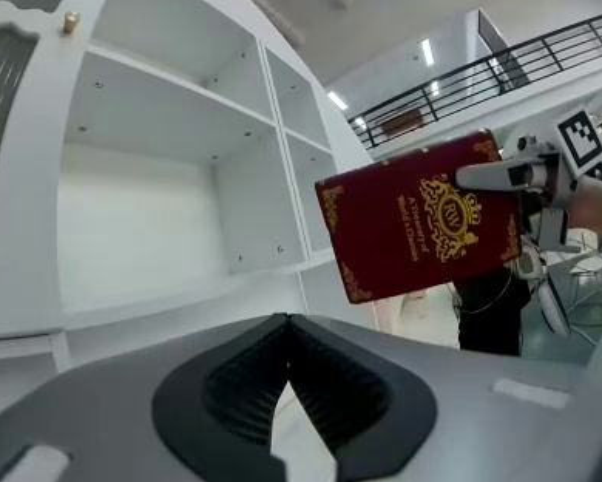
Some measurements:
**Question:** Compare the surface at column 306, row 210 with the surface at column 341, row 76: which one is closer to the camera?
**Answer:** the surface at column 306, row 210

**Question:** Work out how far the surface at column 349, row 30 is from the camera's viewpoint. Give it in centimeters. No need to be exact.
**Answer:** about 377 cm

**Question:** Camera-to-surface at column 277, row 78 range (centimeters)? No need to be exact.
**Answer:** about 67 cm

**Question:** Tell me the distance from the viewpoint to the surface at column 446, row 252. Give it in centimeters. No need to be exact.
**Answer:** about 26 cm

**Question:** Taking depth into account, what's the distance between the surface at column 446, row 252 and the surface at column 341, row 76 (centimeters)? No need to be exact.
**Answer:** about 592 cm

